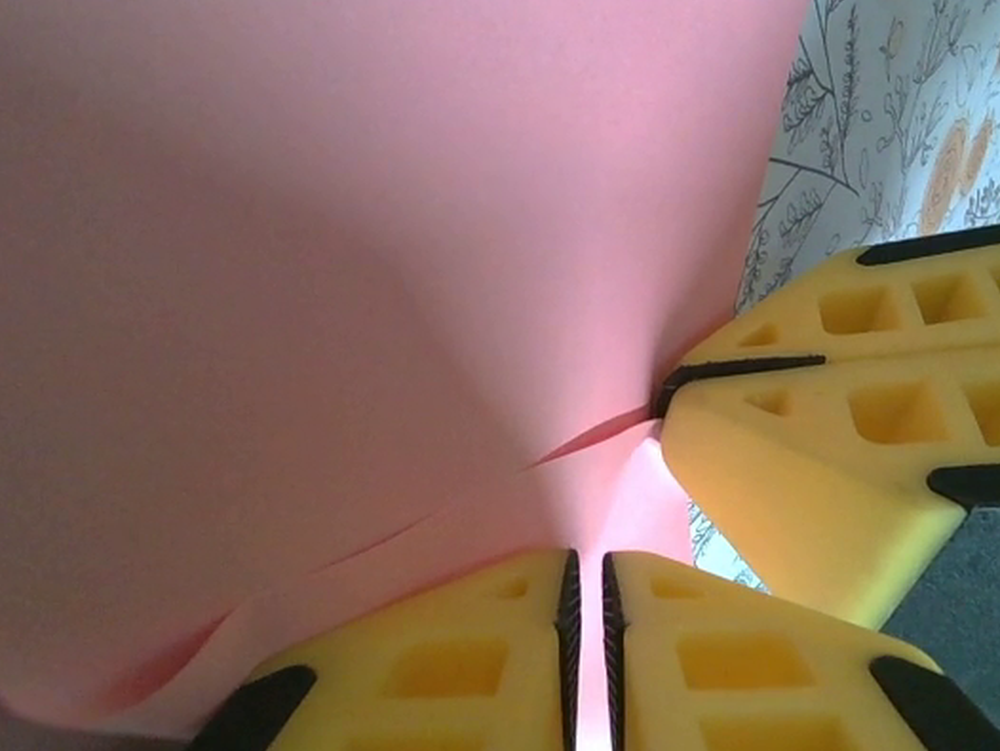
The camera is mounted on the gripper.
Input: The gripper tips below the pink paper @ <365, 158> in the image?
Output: yes
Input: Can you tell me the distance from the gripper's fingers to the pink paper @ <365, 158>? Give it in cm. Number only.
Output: 6.2
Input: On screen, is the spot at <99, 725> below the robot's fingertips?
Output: yes
